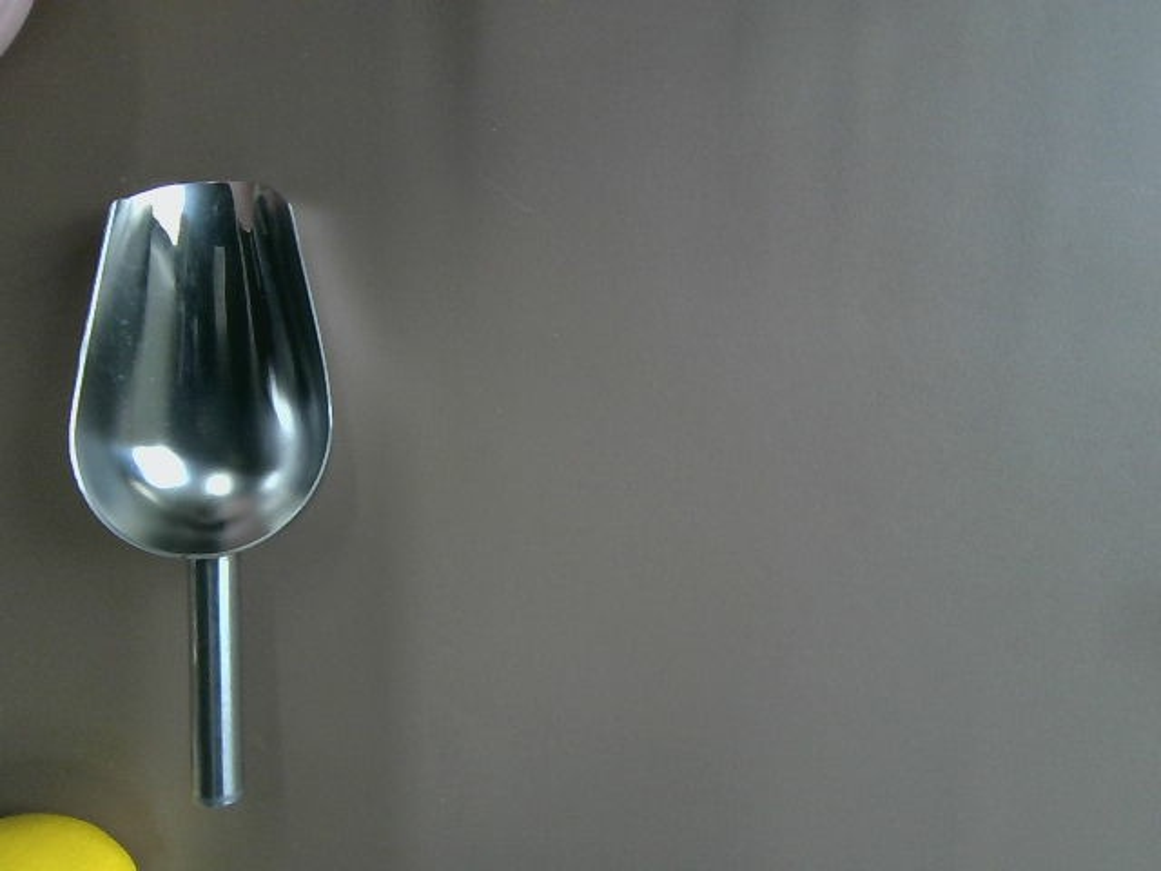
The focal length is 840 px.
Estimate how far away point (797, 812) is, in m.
0.39
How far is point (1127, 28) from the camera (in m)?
0.34
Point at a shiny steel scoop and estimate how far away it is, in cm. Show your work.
Location: (200, 427)
Edge pixels: (73, 469), (302, 506)
Size in the image = √((302 - 73)² + (506 - 469)²) = 232 px
Real size ≈ 8.5 cm
Distance = focal length × real size / size in the image = 840 × 8.5 / 232 = 30.8 cm
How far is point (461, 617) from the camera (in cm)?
36.9
